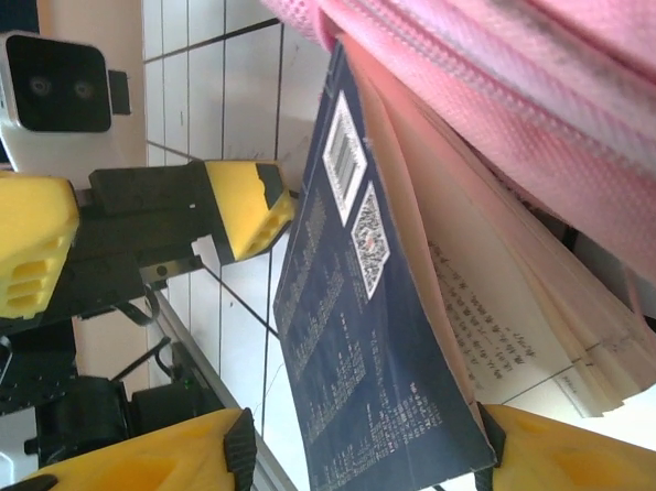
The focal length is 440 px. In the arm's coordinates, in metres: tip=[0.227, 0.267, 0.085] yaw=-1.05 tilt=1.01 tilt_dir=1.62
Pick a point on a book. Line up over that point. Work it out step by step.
Book: pixel (430, 302)
Going straight down, the gripper lands at: (422, 410)
Offset right in the image ≈ 0.000 m
Offset up in the image ≈ 0.026 m
Image right, in the arm's axes = (cos(yaw), sin(yaw)) = (cos(-1.05), sin(-1.05)) = (0.498, -0.867)
Image up, in the arm's axes = (-sin(yaw), cos(yaw)) = (0.867, 0.498)
Move = offset right × image right + offset up × image up = 0.000 × (0.498, -0.867) + 0.026 × (0.867, 0.498) = (0.023, 0.013) m
New position = tip + move = (0.227, 0.267) + (0.023, 0.013) = (0.250, 0.280) m
Distance to move = √(0.023² + 0.013²) = 0.026 m
Lined up to begin with (within 0.02 m)? 0.026 ≥ 0.02, so no
